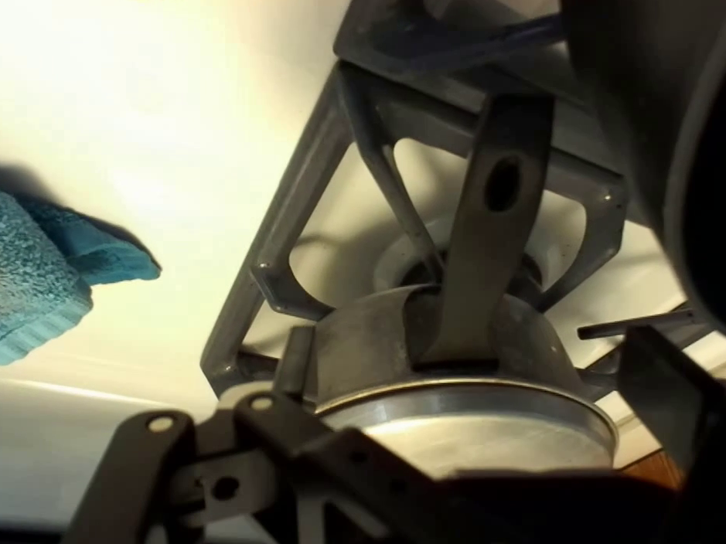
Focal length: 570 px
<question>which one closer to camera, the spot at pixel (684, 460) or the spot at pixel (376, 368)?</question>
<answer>the spot at pixel (684, 460)</answer>
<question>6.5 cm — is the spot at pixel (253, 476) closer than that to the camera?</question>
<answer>nope</answer>
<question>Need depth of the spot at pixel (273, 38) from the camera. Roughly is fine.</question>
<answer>19 cm</answer>
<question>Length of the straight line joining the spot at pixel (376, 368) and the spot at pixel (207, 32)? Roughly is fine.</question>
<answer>13 cm</answer>
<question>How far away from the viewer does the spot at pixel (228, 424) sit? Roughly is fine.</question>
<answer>11 cm</answer>
